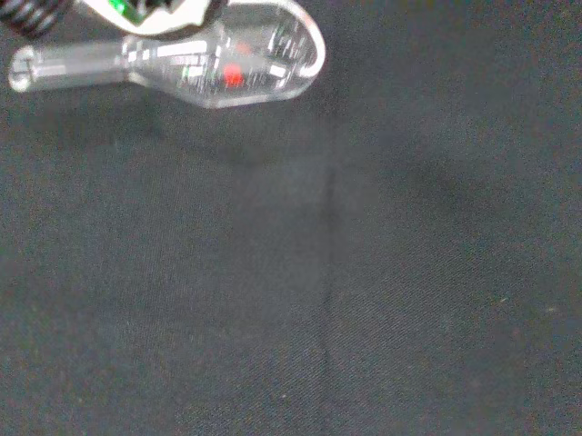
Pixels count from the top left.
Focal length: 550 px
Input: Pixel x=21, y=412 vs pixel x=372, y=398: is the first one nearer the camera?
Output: Yes.
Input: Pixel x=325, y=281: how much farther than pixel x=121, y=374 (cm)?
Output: The gap is 2.9 centimetres.
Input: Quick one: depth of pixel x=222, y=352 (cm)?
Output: I'd estimate 18.0 centimetres.
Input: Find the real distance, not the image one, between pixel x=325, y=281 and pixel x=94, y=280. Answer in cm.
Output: About 7.7 centimetres.
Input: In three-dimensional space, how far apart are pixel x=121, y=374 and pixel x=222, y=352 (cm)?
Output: Roughly 3.1 centimetres.
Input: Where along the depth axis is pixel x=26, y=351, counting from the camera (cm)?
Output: Estimated at 16.4 centimetres.
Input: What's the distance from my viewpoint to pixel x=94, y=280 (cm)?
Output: Roughly 17.6 centimetres.
